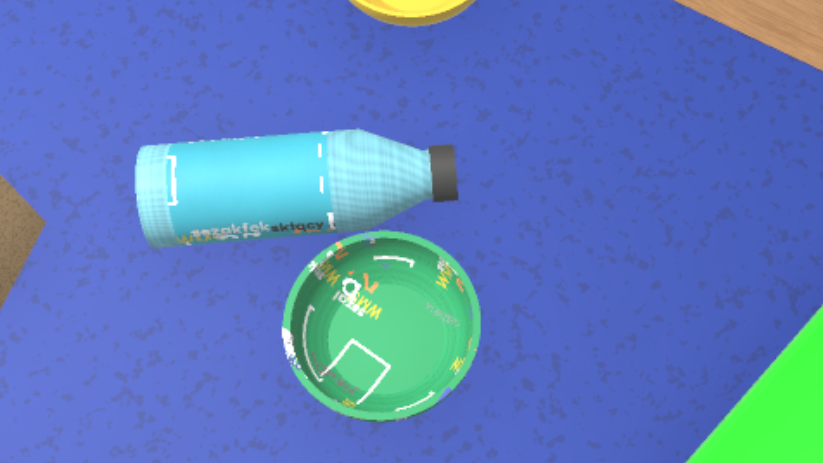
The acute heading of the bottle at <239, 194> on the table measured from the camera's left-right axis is 4 deg.
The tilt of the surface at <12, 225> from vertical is 0 deg.
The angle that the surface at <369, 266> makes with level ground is 49 deg.
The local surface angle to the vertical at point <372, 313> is 90 deg.
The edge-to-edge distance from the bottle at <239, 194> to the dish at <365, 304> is 5 millimeters.
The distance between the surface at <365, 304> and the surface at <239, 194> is 87 millimeters.
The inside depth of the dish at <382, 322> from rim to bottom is 28 millimeters.
